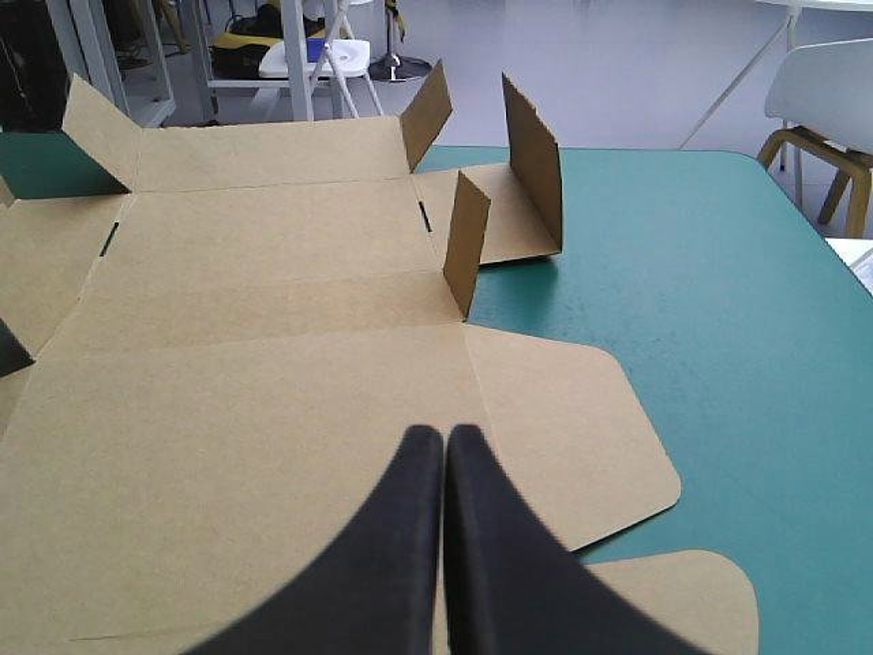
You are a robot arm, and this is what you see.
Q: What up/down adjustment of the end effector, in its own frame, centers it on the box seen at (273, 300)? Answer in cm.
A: Down: 11 centimeters
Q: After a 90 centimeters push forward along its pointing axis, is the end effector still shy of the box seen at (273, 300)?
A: No
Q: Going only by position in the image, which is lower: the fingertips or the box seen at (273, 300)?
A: The fingertips
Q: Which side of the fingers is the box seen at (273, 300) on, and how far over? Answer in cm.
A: Left: 13 centimeters
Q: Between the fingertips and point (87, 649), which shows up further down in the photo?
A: Point (87, 649)
